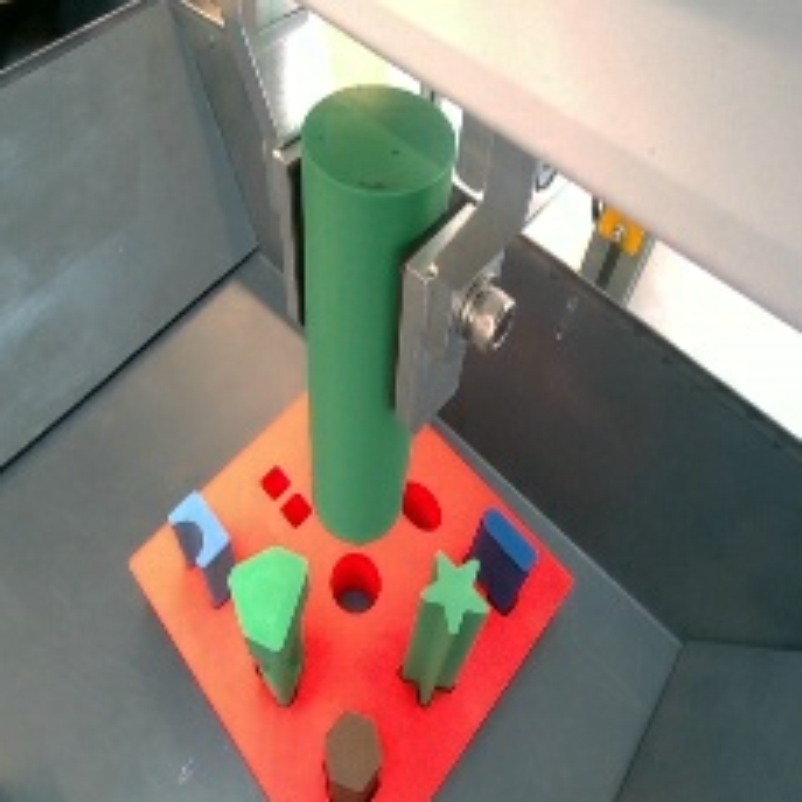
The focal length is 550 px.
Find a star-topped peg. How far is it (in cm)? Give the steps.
Location: (453, 614)
Edge pixels: (417, 624), (475, 638)
Size in the image = sqrt((475 - 417)**2 + (638 - 624)**2) = 60 px
True size ~ 3.2 cm
Depth = focal length * true size / size in the image = 550 * 3.2 / 60 = 29.3 cm
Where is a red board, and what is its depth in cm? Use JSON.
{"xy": [351, 660], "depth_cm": 36.8}
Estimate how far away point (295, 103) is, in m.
0.128
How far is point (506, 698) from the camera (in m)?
0.409
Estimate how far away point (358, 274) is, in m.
0.120
